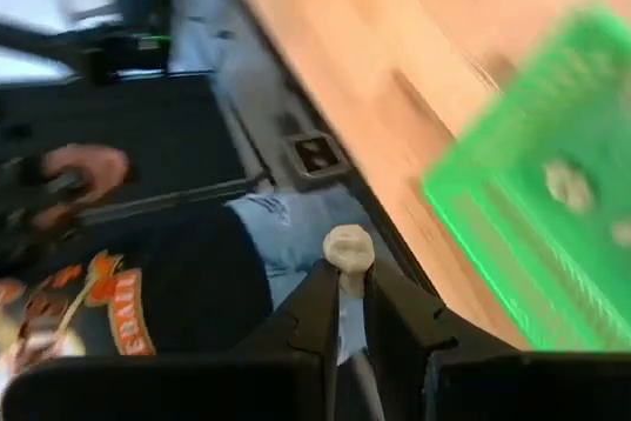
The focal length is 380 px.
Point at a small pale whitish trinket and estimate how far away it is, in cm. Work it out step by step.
Location: (568, 186)
Edge pixels: (555, 160), (581, 213)
Size in the image = √((581 − 555)² + (213 − 160)²) = 59 px
Real size ≈ 3.1 cm
Depth = focal length × real size / size in the image = 380 × 3.1 / 59 = 20.0 cm
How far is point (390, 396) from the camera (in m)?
0.077
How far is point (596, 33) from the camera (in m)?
0.139
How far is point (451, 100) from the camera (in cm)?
25.1
